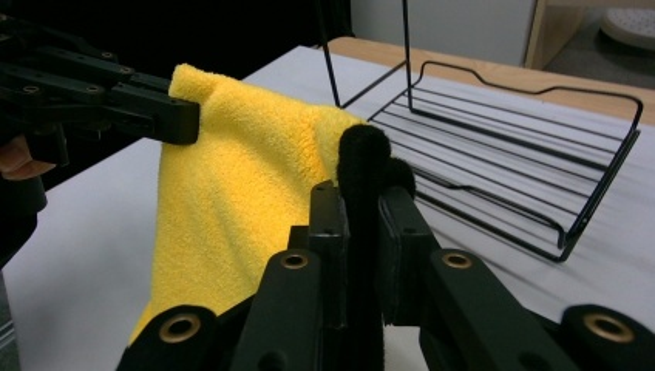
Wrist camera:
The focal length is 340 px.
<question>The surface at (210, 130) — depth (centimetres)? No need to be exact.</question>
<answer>17 centimetres</answer>
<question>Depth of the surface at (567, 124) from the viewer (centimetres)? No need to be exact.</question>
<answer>32 centimetres</answer>
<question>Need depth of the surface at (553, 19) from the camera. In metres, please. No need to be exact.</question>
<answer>1.31 metres</answer>
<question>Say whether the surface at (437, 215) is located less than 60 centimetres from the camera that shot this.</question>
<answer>yes</answer>
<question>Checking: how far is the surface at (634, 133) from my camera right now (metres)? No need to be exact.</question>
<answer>0.25 metres</answer>
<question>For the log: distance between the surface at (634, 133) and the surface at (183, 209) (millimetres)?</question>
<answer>321 millimetres</answer>
